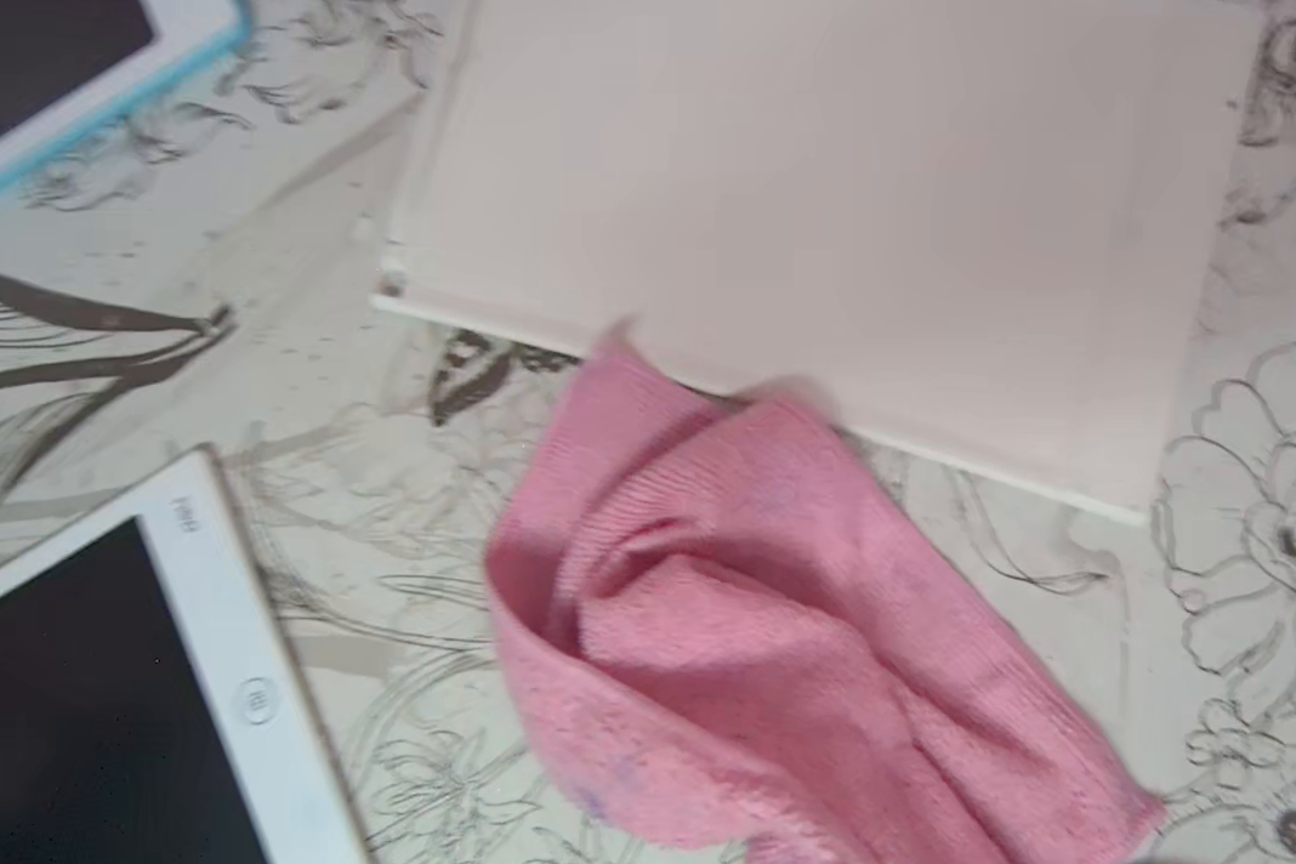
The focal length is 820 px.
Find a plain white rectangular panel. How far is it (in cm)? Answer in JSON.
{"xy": [802, 159], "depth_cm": 26.4}
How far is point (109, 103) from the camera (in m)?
0.28
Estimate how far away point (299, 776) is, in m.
0.26
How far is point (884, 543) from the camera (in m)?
0.25
